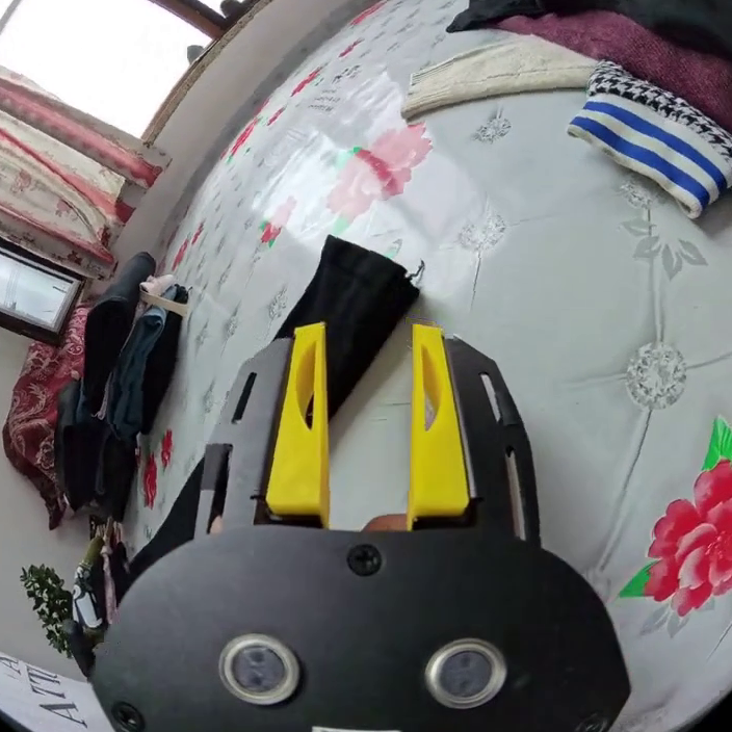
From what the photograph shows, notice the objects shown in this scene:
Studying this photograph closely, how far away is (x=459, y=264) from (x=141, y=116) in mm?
1830

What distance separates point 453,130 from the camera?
0.226 metres

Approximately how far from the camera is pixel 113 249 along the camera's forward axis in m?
1.221

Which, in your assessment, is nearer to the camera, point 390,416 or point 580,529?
point 580,529

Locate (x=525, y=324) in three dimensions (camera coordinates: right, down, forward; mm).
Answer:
(95, -23, 158)

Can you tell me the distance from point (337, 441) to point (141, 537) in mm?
777

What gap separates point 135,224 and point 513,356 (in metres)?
1.898

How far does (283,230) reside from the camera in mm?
383

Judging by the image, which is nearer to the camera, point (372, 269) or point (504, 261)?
point (504, 261)

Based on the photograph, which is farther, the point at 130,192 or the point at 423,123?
the point at 130,192

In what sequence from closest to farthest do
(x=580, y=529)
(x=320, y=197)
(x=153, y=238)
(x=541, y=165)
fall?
(x=580, y=529) → (x=541, y=165) → (x=320, y=197) → (x=153, y=238)

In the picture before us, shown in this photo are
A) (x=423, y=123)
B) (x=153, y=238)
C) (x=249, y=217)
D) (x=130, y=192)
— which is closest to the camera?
(x=423, y=123)

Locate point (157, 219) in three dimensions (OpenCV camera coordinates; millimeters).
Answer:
(-1194, -806, 1269)

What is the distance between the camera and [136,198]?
3.578 ft

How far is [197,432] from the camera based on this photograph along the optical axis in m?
0.411

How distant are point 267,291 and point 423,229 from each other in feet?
0.744

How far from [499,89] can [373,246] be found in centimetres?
21.8

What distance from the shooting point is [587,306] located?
13.5 centimetres

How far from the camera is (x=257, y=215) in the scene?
47.1 cm

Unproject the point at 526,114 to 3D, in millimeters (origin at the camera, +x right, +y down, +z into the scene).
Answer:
(149, -220, 177)

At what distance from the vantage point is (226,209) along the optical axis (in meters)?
0.643

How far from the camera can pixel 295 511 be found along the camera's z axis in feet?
0.206

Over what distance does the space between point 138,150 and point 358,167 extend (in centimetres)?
149.0
